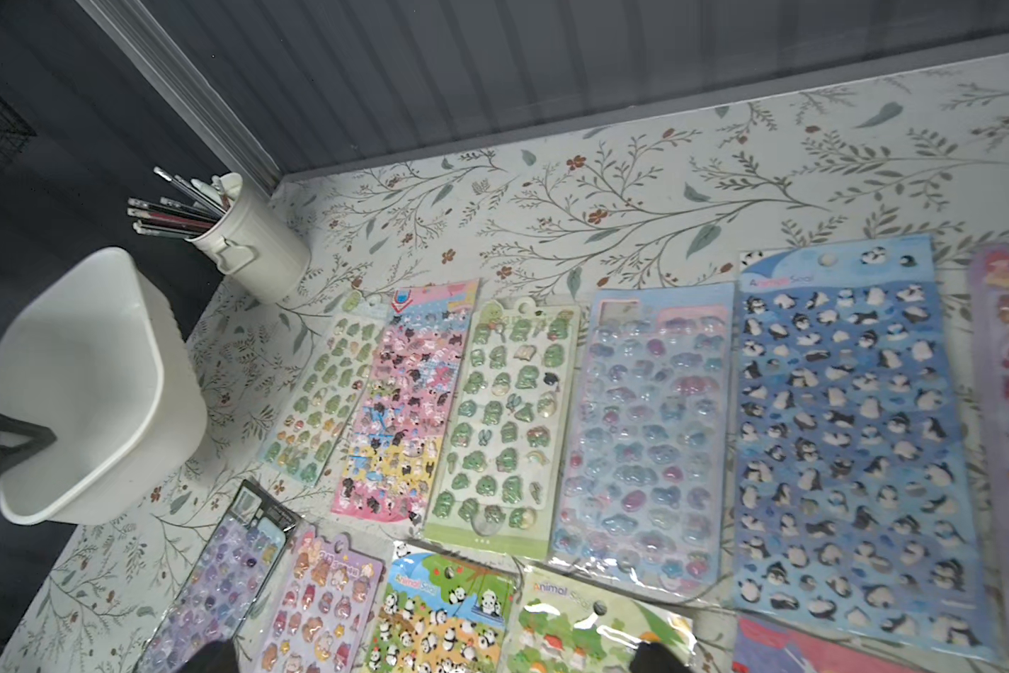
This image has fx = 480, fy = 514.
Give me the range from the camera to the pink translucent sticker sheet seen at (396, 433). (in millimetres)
413
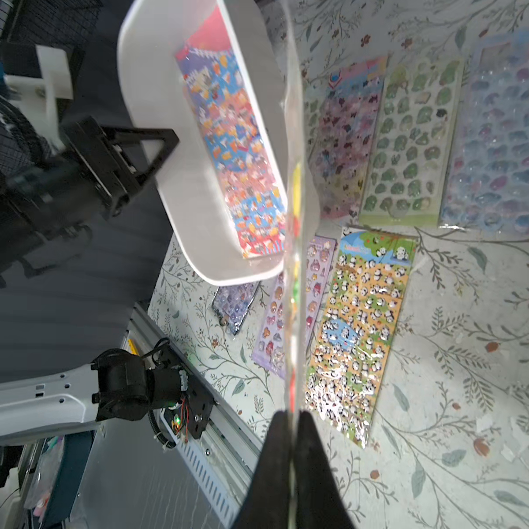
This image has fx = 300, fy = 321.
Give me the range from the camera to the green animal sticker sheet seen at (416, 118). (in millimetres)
358
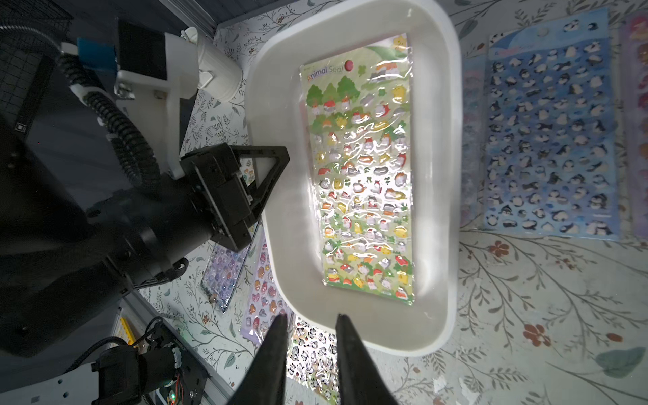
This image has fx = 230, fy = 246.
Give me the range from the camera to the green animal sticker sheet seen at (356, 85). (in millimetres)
192
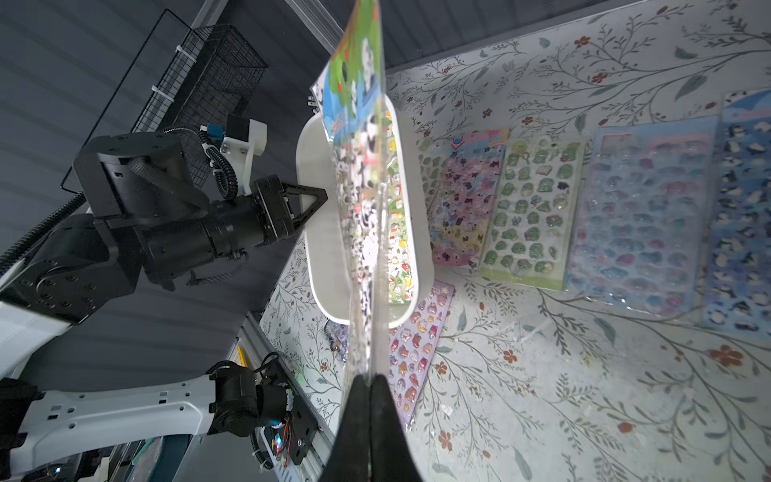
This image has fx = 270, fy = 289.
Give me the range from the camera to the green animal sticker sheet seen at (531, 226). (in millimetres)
350
